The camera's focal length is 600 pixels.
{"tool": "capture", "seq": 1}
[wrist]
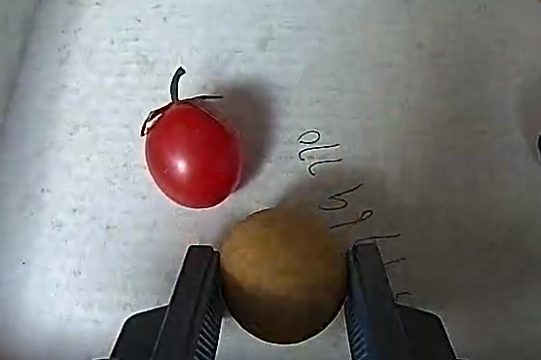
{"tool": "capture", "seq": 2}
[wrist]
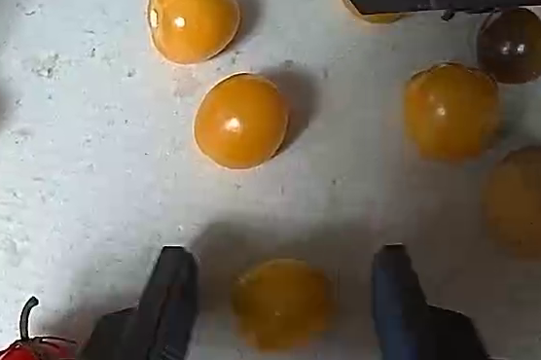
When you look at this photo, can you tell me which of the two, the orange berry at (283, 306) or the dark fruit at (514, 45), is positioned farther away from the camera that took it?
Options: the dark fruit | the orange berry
the dark fruit
